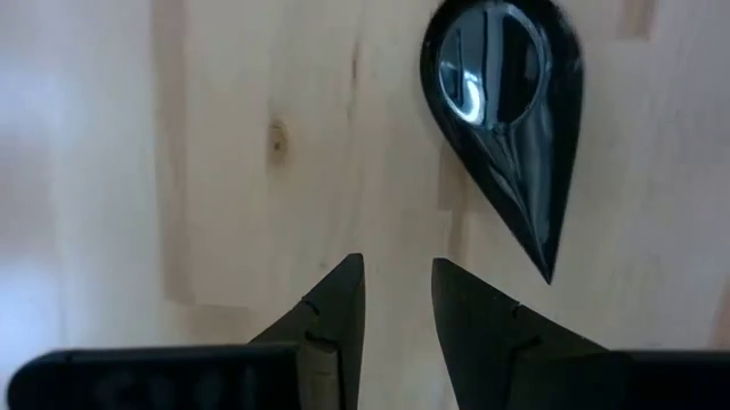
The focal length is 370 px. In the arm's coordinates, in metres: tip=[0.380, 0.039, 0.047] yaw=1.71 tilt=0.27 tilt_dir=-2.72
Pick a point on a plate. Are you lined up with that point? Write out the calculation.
Plate: at (503, 101)
Where the gripper would land: (401, 250)
Gap right in the picture ≈ 0.032 m
Gap up in the picture ≈ 0.051 m
Picture right, in the arm's axes = (cos(yaw), sin(yaw)) = (cos(1.71), sin(1.71)) = (-0.139, 0.990)
Picture up, in the arm's axes = (-sin(yaw), cos(yaw)) = (-0.990, -0.139)
Move = gap right × picture right + gap up × picture up = 0.032 × (-0.139, 0.990) + 0.051 × (-0.990, -0.139) = (-0.055, 0.025) m
New position = tip + move = (0.380, 0.039) + (-0.055, 0.025) = (0.325, 0.064) m
Distance to move = √((-0.055)² + 0.025²) = 0.060 m
Lined up (within 0.02 m)? 0.060 ≥ 0.02, so no
